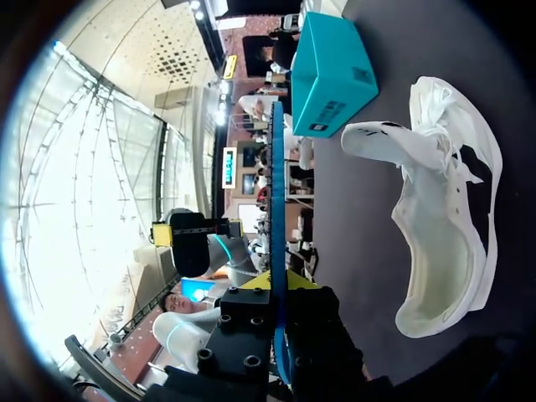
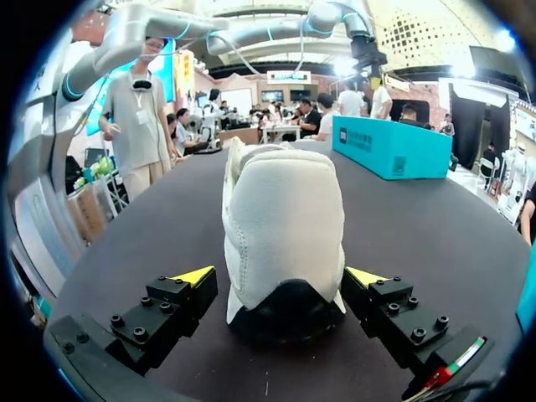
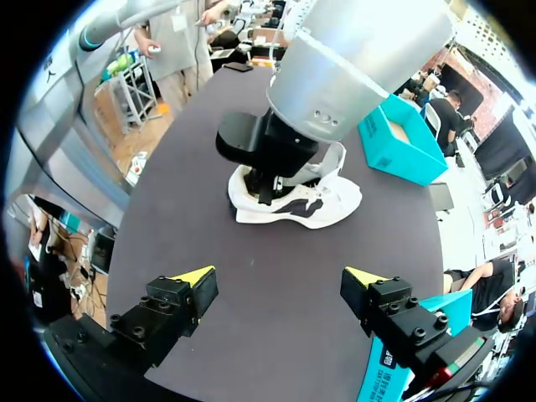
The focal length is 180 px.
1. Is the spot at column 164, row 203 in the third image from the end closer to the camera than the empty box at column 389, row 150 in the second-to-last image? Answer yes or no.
No.
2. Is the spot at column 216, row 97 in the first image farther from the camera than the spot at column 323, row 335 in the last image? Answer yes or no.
Yes.
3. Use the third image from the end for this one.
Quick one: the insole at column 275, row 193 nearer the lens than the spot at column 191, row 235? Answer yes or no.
Yes.
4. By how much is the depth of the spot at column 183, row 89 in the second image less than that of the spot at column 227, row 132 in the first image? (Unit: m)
3.03 m.
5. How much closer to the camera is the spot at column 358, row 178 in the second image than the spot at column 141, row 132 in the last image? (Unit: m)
0.97 m.
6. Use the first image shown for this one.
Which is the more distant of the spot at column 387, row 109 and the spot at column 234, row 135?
The spot at column 234, row 135.
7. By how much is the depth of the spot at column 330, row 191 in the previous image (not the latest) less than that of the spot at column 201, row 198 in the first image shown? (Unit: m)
6.01 m.
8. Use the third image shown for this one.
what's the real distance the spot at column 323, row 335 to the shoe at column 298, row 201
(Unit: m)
Roughly 0.28 m.
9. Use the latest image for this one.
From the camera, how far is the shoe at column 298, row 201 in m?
Roughly 0.30 m.
